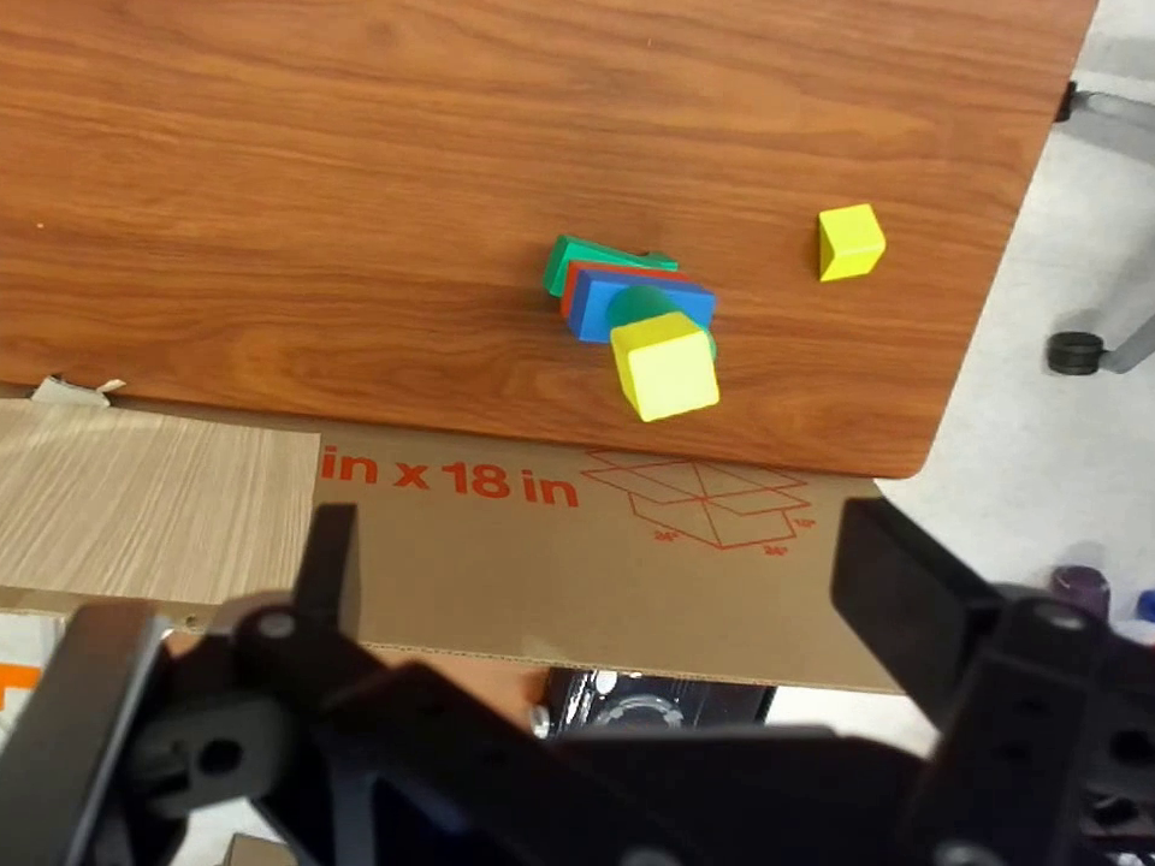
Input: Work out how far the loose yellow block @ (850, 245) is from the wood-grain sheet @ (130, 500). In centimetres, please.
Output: 42.6 centimetres.
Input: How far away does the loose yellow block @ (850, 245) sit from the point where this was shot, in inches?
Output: 19.7 inches.
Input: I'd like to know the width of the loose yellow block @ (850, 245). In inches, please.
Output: 1.4 inches.
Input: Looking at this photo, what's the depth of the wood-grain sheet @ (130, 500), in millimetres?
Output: 481 millimetres.
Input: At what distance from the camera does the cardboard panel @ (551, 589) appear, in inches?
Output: 18.9 inches.
